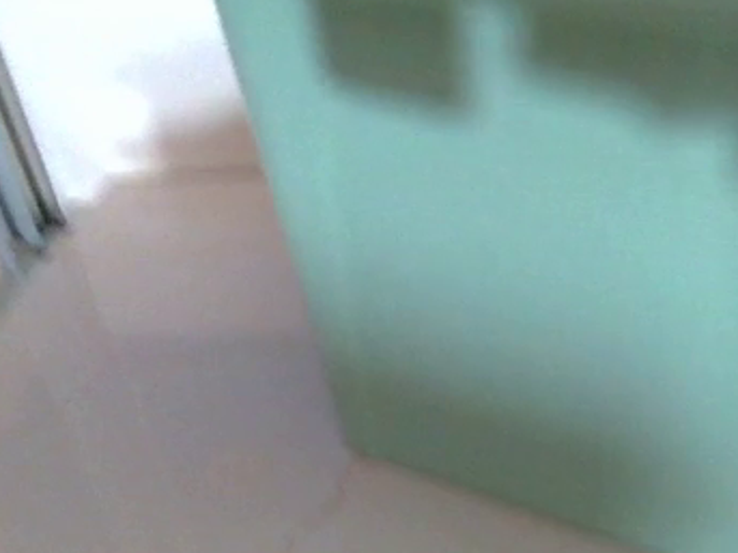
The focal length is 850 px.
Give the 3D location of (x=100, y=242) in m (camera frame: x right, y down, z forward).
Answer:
(-0.150, -0.018, 0.488)

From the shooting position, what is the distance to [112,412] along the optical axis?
36.1 centimetres

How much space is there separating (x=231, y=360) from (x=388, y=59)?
0.678ft

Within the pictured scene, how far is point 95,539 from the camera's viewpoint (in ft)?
0.99

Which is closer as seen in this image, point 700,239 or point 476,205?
point 700,239

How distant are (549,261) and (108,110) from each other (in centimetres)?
38.8

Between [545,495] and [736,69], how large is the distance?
0.527 ft

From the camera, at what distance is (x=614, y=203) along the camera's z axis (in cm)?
19.5

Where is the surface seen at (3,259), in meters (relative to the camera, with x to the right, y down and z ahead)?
(-0.224, -0.010, 0.539)

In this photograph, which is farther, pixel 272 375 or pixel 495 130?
pixel 272 375

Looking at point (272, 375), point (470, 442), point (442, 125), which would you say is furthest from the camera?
point (272, 375)

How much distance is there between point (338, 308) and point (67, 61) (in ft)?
1.06

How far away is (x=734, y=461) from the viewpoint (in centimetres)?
21.9

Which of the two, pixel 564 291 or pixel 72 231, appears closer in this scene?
pixel 564 291

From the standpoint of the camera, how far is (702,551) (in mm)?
250

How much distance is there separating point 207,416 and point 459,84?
0.664ft

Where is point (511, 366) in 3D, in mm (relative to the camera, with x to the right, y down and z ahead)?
(42, 27, 246)

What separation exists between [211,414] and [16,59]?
0.29 m

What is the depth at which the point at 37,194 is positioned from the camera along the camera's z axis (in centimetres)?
55.8

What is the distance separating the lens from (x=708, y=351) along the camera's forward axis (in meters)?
0.20

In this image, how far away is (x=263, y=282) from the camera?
0.43 meters

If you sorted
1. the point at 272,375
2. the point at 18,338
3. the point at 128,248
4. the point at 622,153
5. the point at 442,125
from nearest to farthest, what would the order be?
1. the point at 622,153
2. the point at 442,125
3. the point at 272,375
4. the point at 18,338
5. the point at 128,248

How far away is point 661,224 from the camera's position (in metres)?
0.19
